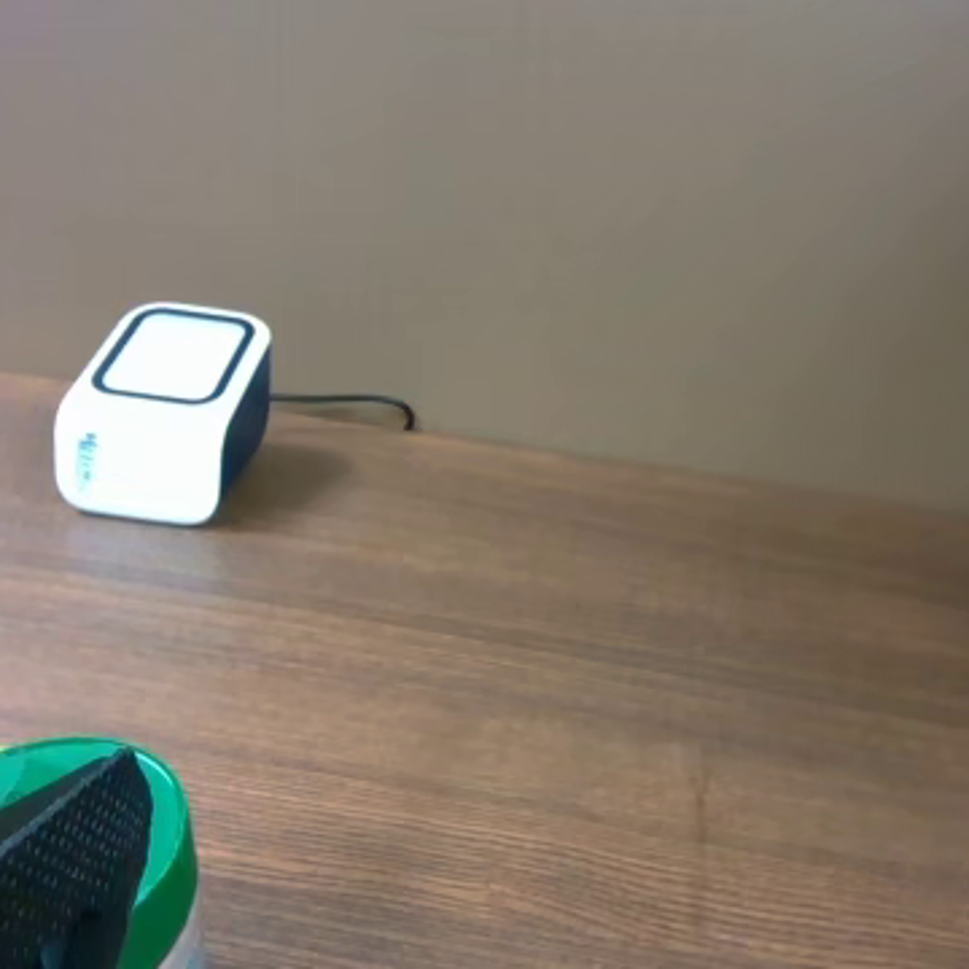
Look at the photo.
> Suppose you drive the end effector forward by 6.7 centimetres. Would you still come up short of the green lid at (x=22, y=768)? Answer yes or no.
Yes.
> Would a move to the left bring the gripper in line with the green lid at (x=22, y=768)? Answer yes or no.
Yes.
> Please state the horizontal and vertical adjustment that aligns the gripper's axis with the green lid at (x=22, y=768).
Left 13.2 centimetres, then down 7.9 centimetres.
